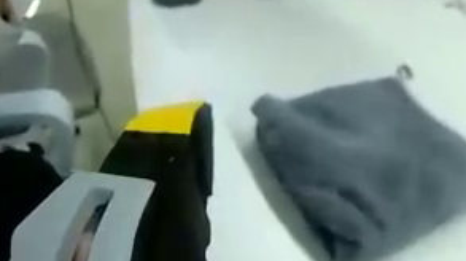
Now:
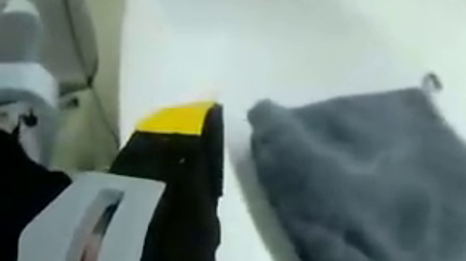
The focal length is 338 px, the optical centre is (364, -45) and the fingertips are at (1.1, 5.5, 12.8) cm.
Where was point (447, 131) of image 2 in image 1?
[419, 109]
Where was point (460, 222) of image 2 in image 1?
[434, 179]
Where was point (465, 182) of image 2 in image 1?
[437, 148]
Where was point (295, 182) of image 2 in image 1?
[296, 157]
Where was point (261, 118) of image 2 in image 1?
[263, 109]
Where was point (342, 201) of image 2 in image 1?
[337, 169]
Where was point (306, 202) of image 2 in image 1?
[307, 173]
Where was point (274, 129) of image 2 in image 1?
[275, 117]
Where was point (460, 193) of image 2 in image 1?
[434, 157]
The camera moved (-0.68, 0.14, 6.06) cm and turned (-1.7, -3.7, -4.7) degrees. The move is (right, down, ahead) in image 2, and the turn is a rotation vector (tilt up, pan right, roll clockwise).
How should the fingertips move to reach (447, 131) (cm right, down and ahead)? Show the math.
In image 1: (419, 109)
Lens distortion: too large to triangulate
Estimated depth: about 26.6 cm
Right of the camera: about 7.4 cm
Down from the camera: about 15.7 cm
From the fingertips = (right, down, depth) - fingertips = (7.4, 15.7, 26.6) - (1.1, 5.5, 12.8) = (6.3, 10.2, 13.8) cm
Would closing now pinch that exact spot? no
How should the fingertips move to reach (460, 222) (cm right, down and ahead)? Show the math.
In image 1: (434, 179)
Lens distortion: too large to triangulate
Estimated depth: about 17.8 cm
Right of the camera: about 6.9 cm
Down from the camera: about 19.1 cm
From the fingertips = (right, down, depth) - fingertips = (6.9, 19.1, 17.8) - (1.1, 5.5, 12.8) = (5.8, 13.6, 5.0) cm
Would closing now pinch that exact spot? no
